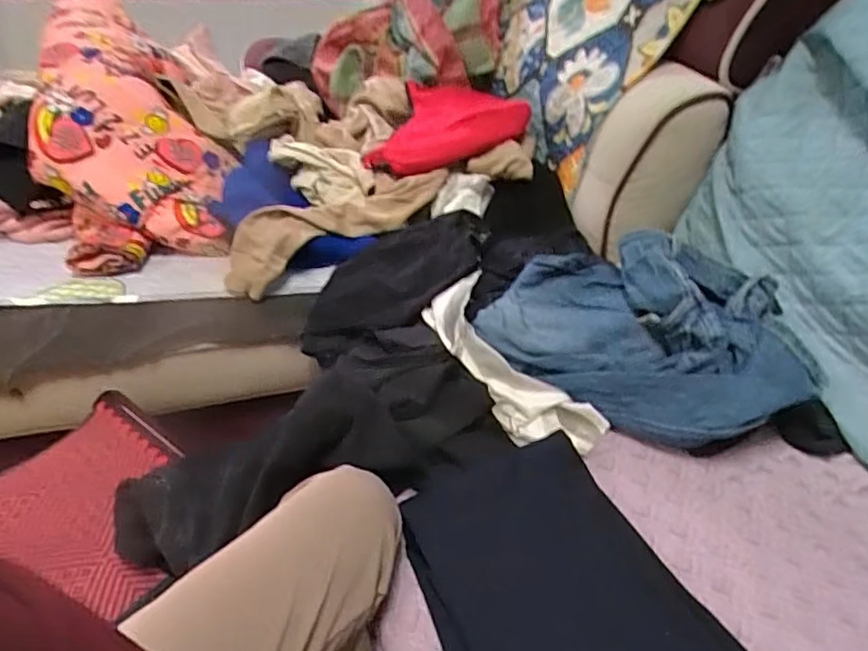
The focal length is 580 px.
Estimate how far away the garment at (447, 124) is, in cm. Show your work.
Endpoints: (363, 160), (530, 108)
Real span ≈ 34.5 cm
Span in the image = √((530 - 363)² + (160 - 108)²) = 175 px
Distance from the camera = focal length · real span / span in the image = 580 · 34.5 / 175 = 114.3 cm
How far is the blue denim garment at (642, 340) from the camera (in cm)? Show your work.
Endpoints: (524, 265), (816, 395)
Real span ≈ 37.8 cm
Span in the image = √((816 - 524)² + (395 - 265)²) = 320 px
Distance from the camera = focal length · real span / span in the image = 580 · 37.8 / 320 = 68.5 cm
